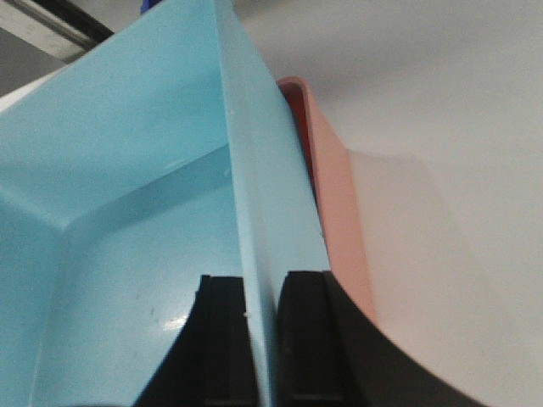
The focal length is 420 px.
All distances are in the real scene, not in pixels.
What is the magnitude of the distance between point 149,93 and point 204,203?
0.255 ft

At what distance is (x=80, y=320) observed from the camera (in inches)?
12.20

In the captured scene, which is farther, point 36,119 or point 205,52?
point 36,119

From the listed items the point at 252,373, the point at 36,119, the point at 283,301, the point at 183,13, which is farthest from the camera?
the point at 36,119

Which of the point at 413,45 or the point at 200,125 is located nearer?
the point at 200,125

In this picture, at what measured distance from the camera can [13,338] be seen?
30.2 cm

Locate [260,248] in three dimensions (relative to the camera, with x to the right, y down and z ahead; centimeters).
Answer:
(-0.3, 1.6, 11.3)

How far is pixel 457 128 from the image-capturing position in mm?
287

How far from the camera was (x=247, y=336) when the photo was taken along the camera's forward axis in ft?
0.29

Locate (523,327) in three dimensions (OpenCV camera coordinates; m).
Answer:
(0.144, 0.079, 0.242)

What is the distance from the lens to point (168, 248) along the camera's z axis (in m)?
0.27

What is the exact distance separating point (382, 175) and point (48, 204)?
0.25 m

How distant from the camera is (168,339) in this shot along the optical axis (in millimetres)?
274

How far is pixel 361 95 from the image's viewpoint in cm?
33.0

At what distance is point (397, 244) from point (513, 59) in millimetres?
144

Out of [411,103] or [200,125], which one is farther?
[411,103]

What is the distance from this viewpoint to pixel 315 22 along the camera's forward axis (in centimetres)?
37.1

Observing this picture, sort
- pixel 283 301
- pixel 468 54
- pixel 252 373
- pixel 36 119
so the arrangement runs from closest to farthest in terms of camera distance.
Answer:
pixel 252 373 → pixel 283 301 → pixel 36 119 → pixel 468 54

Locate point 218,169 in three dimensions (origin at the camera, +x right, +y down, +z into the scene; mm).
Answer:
(-37, -14, 295)

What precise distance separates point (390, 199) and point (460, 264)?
2.42 inches

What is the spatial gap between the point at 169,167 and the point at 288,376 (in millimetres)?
226

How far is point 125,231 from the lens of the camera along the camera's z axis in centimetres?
28.8

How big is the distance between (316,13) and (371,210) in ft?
0.61
